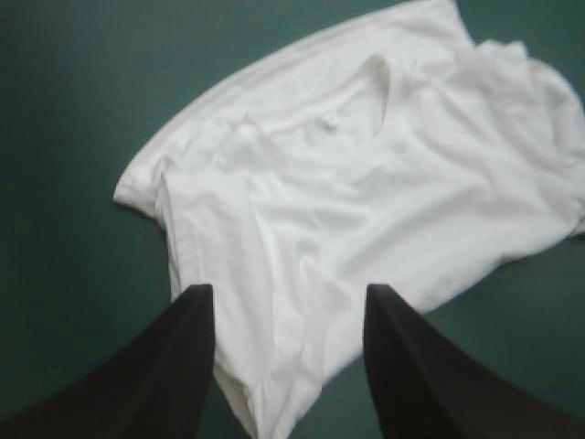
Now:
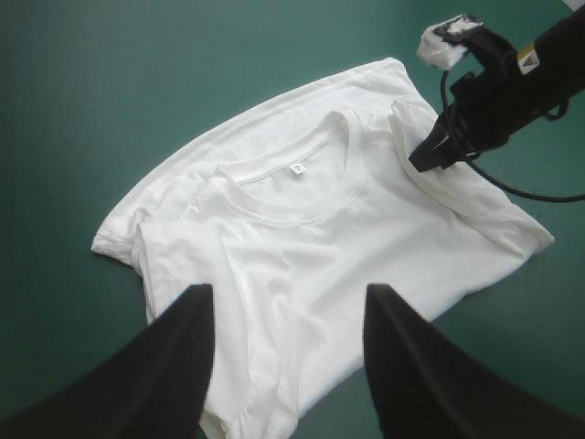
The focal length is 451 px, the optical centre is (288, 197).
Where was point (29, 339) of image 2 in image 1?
[51, 288]
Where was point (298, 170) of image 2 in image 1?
[332, 121]
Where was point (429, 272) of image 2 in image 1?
[466, 238]
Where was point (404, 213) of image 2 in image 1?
[444, 174]
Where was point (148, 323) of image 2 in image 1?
[171, 278]
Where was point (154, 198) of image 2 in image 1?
[179, 145]
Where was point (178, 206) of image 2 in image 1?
[204, 155]
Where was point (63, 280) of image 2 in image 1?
[84, 229]
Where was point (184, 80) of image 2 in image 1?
[210, 15]
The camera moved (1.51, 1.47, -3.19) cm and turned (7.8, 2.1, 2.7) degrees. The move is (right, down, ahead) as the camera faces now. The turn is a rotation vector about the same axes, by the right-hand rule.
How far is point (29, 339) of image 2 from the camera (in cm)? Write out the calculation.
In image 1: (51, 288)
Lens distortion: small
With the camera's turn undone = (51, 288) rotated by (-7.8, -2.1, -2.7) degrees = (26, 369)
Disparity in y = 369 - 339 = 30 px
Pixels from centre = 369 - 197 = 172 px
Depth = (focal length · move down - pixels from centre · move ahead) / disparity = (451 · 1.47 - 172 · (-3.19)) / 30 = (662.97 - (-548.68)) / 30 = 1211.65 / 30 = 40.4 cm
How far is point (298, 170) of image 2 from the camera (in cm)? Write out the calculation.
In image 1: (332, 121)
Lens distortion: small
With the camera's turn undone = (332, 121) rotated by (-7.8, -2.1, -2.7) degrees = (313, 182)
Disparity in x = 313 - 298 = 15 px
Pixels from centre = 313 - 288 = 25 px
Depth = (focal length · move right - pixels from centre · move ahead) / disparity = (451 · 1.51 - 25 · (-3.19)) / 15 = (681.01 - (-79.75)) / 15 = 760.76 / 15 = 50.7 cm
